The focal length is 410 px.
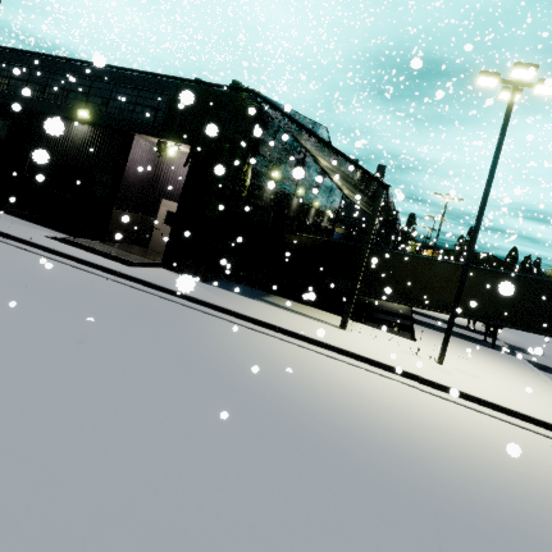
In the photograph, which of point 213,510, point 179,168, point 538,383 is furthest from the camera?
point 179,168

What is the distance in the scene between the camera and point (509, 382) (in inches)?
559

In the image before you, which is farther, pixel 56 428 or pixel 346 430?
pixel 346 430

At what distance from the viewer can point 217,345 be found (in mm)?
10178

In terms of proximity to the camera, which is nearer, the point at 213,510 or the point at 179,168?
the point at 213,510

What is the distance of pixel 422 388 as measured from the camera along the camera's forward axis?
11.3 meters

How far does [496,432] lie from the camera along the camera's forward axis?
976cm

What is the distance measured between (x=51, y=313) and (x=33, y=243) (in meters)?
7.03

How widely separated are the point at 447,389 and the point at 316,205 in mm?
20878

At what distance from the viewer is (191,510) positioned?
463cm

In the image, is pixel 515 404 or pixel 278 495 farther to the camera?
pixel 515 404

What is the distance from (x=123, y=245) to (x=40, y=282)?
7.77 metres

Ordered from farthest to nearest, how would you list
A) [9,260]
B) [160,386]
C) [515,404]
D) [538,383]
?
[538,383] > [9,260] > [515,404] > [160,386]

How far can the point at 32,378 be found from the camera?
6294 mm

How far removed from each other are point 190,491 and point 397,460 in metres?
3.66

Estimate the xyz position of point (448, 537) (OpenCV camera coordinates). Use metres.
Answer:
(2.14, 3.16, 5.48)

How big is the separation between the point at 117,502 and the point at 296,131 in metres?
15.0

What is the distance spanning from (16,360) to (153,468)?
317 centimetres

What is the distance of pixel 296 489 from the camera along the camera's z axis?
5484 mm

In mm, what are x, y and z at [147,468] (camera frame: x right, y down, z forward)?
(-1467, 2162, 5092)

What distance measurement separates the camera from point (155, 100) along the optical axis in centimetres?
1731

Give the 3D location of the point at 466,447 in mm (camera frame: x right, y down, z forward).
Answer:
(3718, 3263, 8388)

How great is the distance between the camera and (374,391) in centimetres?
1012
